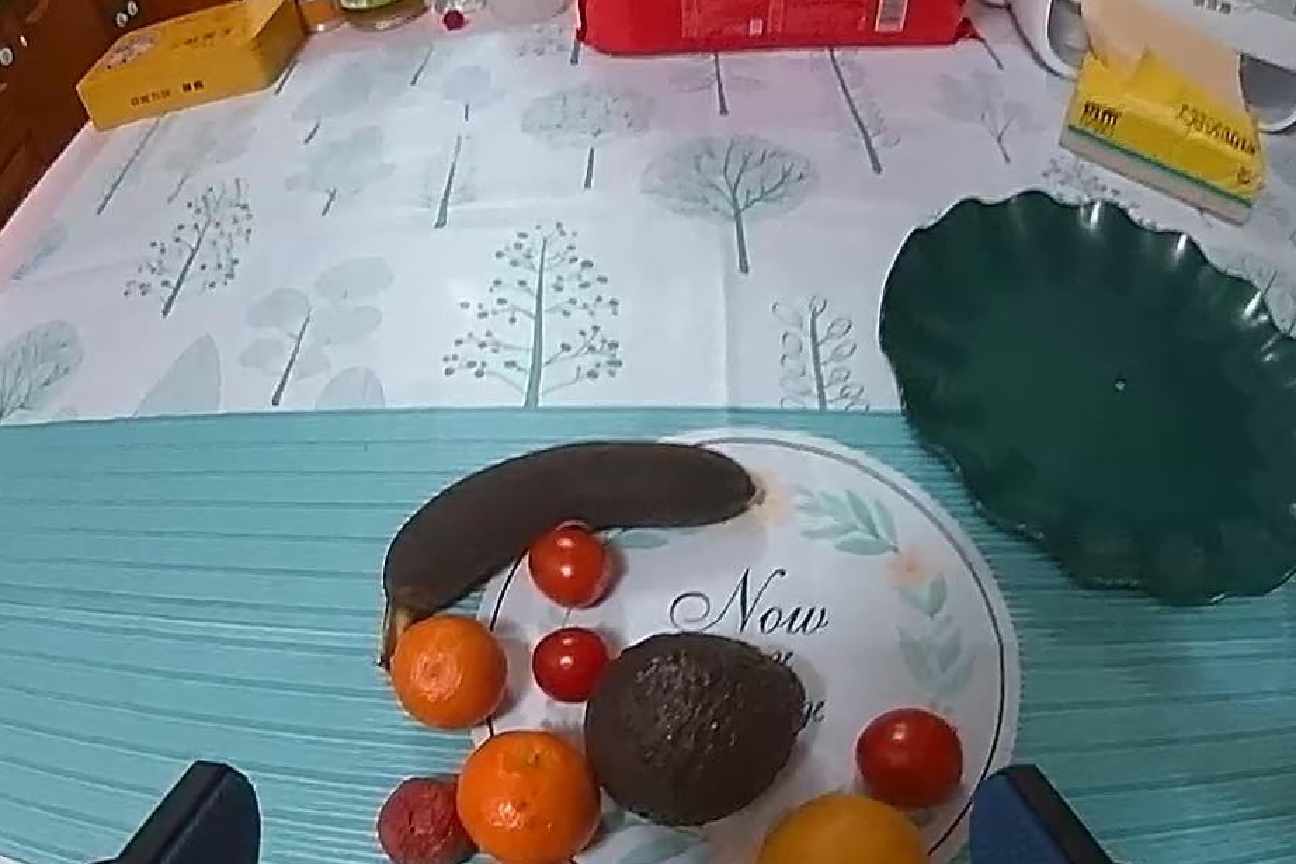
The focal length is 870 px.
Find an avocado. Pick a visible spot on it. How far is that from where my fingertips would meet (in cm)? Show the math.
Where the fingertips would meet: at (603, 754), depth ≈ 13.1 cm
Avocado: at (691, 721), depth ≈ 23.9 cm
Ahead = object depth − fingertip depth = 23.9 − 13.1 = 10.8 cm
Right of the fingertips ≈ 2.5 cm
Down from the fingertips ≈ 1.9 cm
Distance = √(ahead² + right² + down²) = √(10.8² + 2.5² + 1.9²) = 11.2 cm
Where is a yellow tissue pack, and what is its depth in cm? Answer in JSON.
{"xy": [1159, 113], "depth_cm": 40.0}
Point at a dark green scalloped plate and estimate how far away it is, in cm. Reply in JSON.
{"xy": [1112, 392], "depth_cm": 34.7}
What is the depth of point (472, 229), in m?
0.445
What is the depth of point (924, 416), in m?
0.328
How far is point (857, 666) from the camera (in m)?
0.300
